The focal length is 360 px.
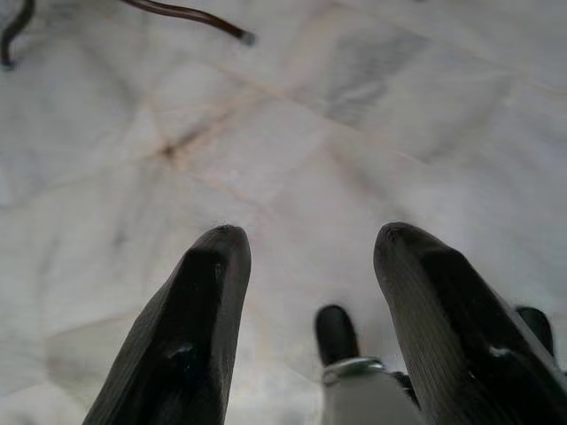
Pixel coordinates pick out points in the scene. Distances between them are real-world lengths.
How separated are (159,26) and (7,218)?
594 millimetres

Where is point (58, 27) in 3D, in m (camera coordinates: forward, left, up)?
(0.925, 0.597, 0.483)

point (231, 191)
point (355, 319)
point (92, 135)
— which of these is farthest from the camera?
point (92, 135)

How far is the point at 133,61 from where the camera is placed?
2.865ft

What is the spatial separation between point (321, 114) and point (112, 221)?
1.723ft

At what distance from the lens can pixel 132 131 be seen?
0.841m

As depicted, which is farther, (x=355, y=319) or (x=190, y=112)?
(x=190, y=112)

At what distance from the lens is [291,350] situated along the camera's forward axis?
2.200 ft

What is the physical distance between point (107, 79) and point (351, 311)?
0.784 meters

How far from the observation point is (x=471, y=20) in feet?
2.755

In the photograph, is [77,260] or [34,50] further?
[34,50]

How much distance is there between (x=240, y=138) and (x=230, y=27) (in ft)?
0.821

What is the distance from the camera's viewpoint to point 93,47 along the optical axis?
2.944ft

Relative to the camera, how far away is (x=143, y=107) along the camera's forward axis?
848 mm

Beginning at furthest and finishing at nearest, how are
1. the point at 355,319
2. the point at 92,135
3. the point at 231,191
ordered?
1. the point at 92,135
2. the point at 231,191
3. the point at 355,319

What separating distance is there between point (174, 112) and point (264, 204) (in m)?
0.319

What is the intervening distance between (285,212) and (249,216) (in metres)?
0.076

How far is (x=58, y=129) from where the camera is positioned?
873 mm

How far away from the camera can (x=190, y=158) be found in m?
0.803

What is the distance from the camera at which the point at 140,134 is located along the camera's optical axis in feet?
2.746

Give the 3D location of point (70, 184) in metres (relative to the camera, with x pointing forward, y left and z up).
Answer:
(0.846, 0.515, 0.070)

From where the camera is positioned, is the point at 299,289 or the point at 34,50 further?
the point at 34,50

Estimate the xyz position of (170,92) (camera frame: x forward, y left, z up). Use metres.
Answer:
(0.845, 0.277, 0.286)
